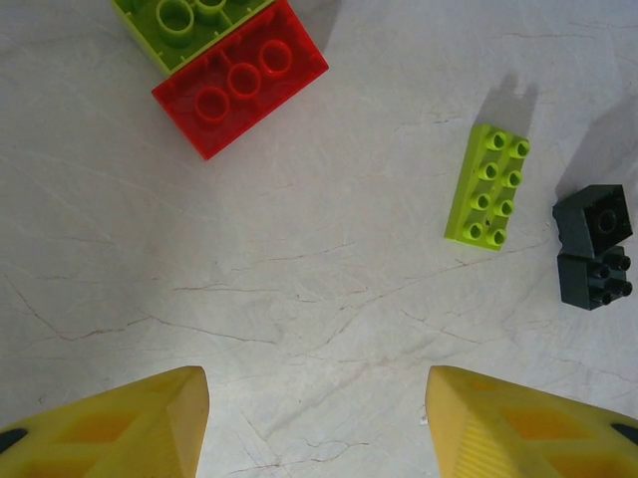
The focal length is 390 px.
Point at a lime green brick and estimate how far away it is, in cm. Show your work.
Pixel: (490, 178)
Opposite edges: (473, 245), (503, 131)
Size in the image = sqrt((503 - 473)^2 + (245 - 131)^2) = 118 px
True size: about 6.1 cm
Depth = focal length * true size / size in the image = 390 * 6.1 / 118 = 20.2 cm
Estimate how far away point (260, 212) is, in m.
0.18
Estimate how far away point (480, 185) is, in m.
0.21
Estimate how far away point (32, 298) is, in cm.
16.0
